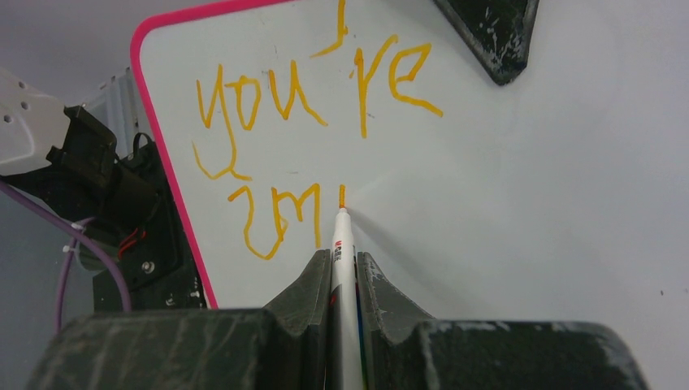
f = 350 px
(1) Could you estimate how far the marker is from the camera?
Solution: 144 mm
